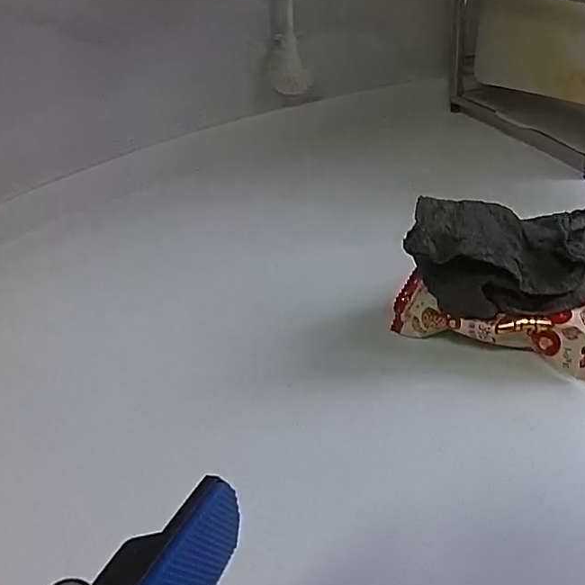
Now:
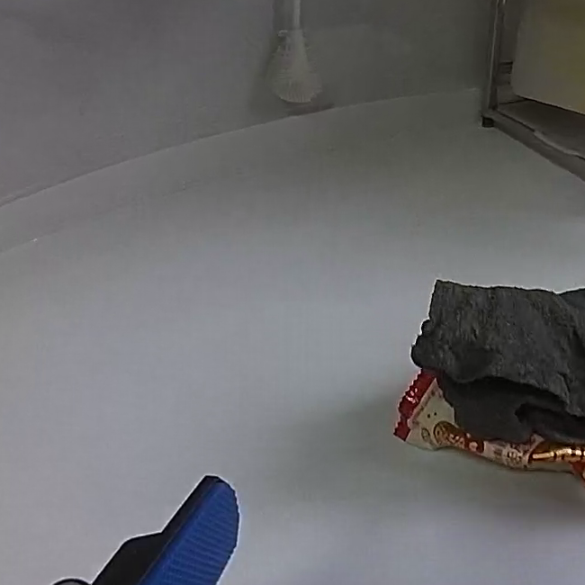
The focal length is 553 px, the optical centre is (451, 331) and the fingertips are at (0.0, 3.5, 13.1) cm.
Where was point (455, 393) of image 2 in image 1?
[435, 280]
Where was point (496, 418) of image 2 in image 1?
[468, 296]
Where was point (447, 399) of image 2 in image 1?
[431, 290]
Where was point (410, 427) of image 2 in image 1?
[404, 320]
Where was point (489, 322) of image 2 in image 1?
[458, 220]
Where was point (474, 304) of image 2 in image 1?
[447, 210]
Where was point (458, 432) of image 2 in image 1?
[440, 315]
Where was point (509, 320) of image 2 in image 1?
[473, 220]
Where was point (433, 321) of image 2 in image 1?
[418, 223]
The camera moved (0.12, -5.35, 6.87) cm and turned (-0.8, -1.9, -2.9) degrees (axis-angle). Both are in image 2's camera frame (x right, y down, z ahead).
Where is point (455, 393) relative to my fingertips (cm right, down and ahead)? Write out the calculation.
Same point in image 1: (435, 280)
Lens distortion: small
With the camera's turn undone = (435, 280) rotated by (0.8, 1.9, 2.9) degrees = (456, 272)
Disparity in y = 272 − 393 = -121 px
Pixels from centre = 272 − 331 = -59 px
Depth = (focal length × move down − pixels from centre × move ahead) ÷ disparity = (553 × (-5.35) − (-59) × 6.87) ÷ (-121) = (-2958.55 − (-405.33)) ÷ (-121) = -2553.22 ÷ (-121) = 21.1 cm
Right of the camera = (x − centre x) × depth ÷ focal length = (455 − 451) × 21.1 ÷ 553 = 0.2 cm
Down from the camera = (y − centre y) × depth ÷ focal length = (393 − 331) × 21.1 ÷ 553 = 2.4 cm
From the fingertips = (right, down, depth) − fingertips = (0.2, 2.4, 21.1) − (0.0, 3.5, 13.1) = (0.2, -1.1, 8.0) cm
Between the fingers? no
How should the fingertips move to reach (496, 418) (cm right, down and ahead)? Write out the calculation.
Same point in image 1: (468, 296)
Lens distortion: small
With the camera's turn undone = (468, 296) rotated by (0.8, 1.9, 2.9) degrees = (488, 290)
Disparity in y = 290 − 418 = -128 px
Pixels from centre = 290 − 331 = -41 px
Depth = (focal length × move down − pixels from centre × move ahead) ÷ disparity = (553 × (-5.35) − (-41) × 6.87) ÷ (-128) = (-2958.55 − (-281.67)) ÷ (-128) = -2676.88 ÷ (-128) = 20.9 cm
Right of the camera = (x − centre x) × depth ÷ focal length = (496 − 451) × 20.9 ÷ 553 = 1.7 cm
Down from the camera = (y − centre y) × depth ÷ focal length = (418 − 331) × 20.9 ÷ 553 = 3.3 cm
From the fingertips = (right, down, depth) − fingertips = (1.7, 3.3, 20.9) − (0.0, 3.5, 13.1) = (1.7, -0.2, 7.8) cm
Between the fingers? no
